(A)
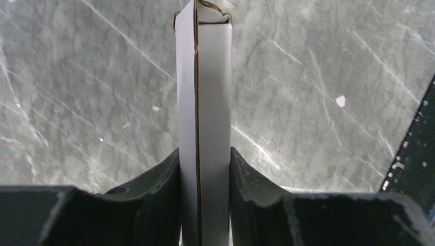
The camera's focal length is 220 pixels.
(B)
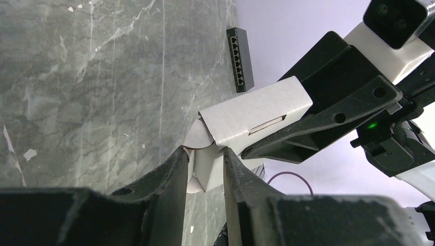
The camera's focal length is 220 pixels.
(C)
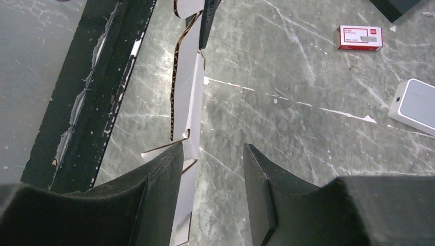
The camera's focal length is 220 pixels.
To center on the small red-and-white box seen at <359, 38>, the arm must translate right.
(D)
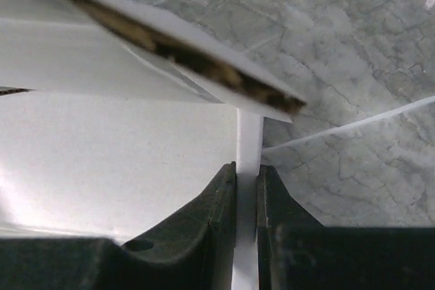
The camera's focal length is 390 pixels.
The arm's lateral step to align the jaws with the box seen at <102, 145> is 3 inches to the left.
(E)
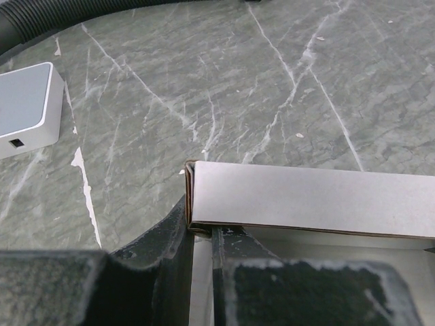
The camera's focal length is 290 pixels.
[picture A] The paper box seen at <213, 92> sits 4 inches from the camera.
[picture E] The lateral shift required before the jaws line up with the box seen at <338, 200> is 2 inches to the right.
